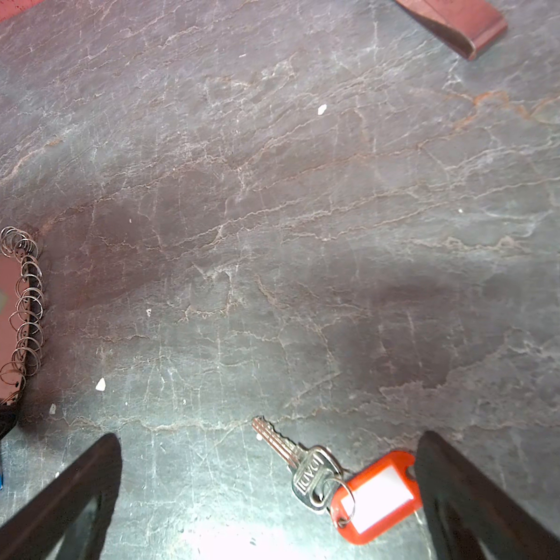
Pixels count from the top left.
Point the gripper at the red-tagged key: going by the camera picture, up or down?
Down.
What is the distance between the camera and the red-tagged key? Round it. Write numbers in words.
Fourteen centimetres.
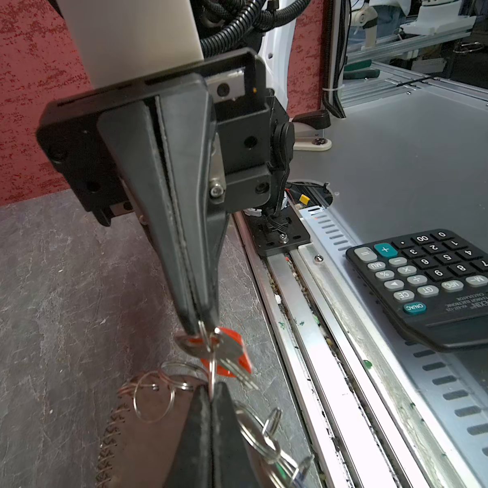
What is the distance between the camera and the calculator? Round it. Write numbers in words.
Twenty-three centimetres.
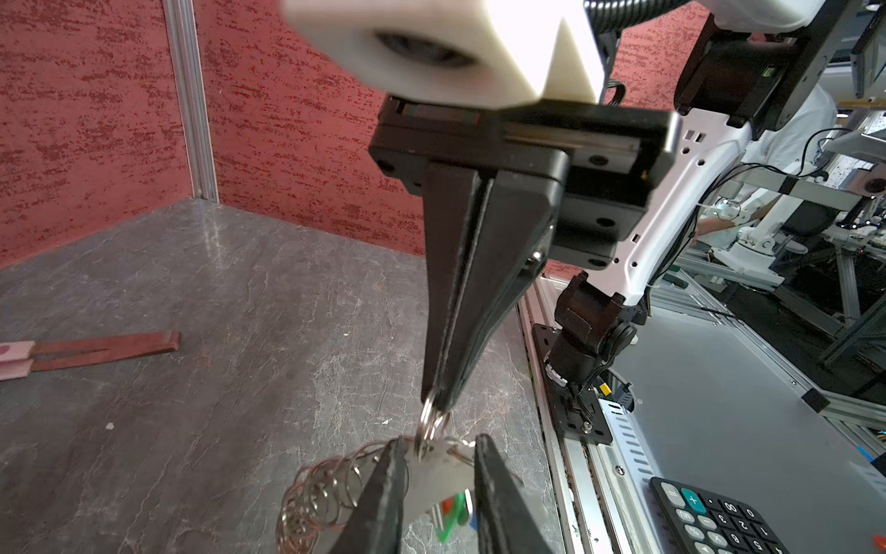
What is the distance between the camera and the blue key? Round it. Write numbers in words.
Thirty-two centimetres.
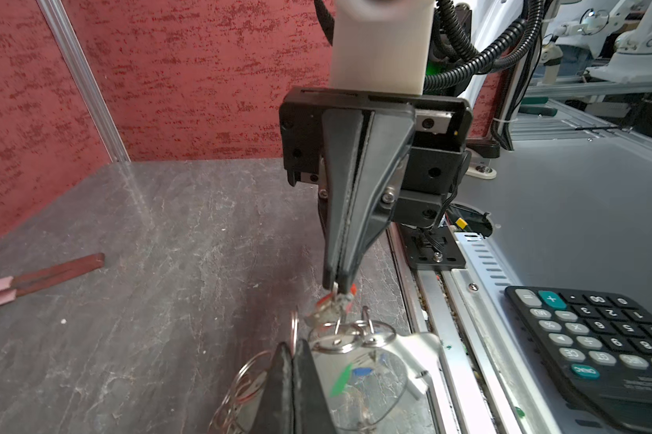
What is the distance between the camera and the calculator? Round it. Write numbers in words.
Twenty-three centimetres.
